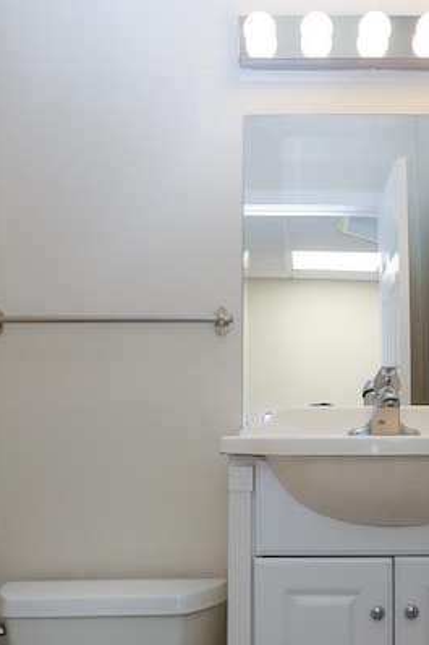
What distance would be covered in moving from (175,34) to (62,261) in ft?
1.93

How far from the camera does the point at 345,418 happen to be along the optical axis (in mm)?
1704

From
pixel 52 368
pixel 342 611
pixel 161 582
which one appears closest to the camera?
pixel 342 611

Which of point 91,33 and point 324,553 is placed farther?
point 91,33

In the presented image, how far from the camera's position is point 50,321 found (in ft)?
6.02

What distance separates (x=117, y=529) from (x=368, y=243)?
2.93 ft

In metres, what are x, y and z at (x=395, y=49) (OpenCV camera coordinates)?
(0.42, -0.60, 1.87)

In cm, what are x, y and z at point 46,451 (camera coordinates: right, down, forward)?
(-39, 31, 178)

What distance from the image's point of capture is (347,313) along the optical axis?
1.79 meters

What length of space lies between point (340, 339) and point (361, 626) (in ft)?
2.32

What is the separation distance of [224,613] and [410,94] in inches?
50.0

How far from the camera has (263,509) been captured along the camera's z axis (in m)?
1.35

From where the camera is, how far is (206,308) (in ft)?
5.99

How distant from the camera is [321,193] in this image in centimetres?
186

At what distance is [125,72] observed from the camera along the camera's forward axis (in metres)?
1.96

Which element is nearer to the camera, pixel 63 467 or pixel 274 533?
pixel 274 533

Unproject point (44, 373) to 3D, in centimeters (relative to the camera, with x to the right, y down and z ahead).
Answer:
(-40, 13, 182)

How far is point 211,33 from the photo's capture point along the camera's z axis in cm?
195

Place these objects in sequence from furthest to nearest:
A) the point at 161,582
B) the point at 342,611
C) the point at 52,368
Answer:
the point at 52,368
the point at 161,582
the point at 342,611

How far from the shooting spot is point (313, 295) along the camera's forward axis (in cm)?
181

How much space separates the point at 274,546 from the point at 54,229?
3.16 ft

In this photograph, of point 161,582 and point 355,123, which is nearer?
point 161,582

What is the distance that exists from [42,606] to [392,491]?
71cm
